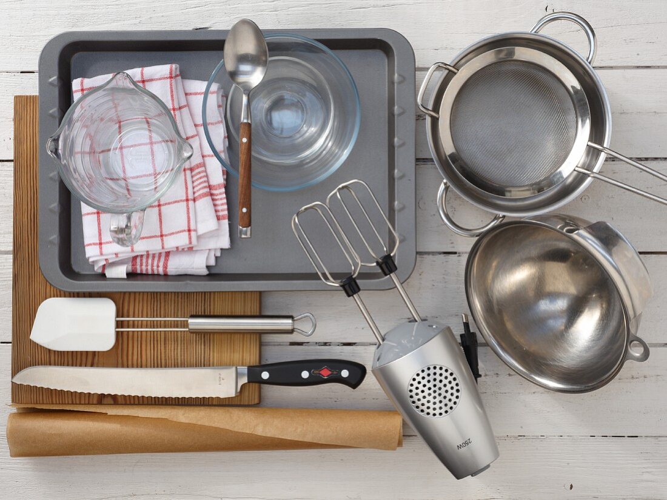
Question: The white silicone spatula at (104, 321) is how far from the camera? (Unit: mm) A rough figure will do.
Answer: 746

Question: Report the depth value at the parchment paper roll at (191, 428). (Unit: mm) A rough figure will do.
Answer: 746

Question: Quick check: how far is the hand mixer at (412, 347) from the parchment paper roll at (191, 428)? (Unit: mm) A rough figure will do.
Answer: 236

